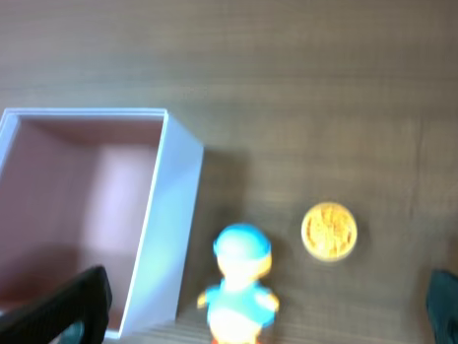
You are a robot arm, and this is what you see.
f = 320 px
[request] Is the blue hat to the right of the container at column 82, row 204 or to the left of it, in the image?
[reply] right
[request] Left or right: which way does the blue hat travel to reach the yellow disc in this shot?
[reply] right
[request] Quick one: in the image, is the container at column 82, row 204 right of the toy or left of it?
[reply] left
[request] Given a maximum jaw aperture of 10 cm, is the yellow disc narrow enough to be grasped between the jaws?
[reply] Yes
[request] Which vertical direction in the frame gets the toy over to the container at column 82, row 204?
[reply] up
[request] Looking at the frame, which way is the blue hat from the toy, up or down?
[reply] up
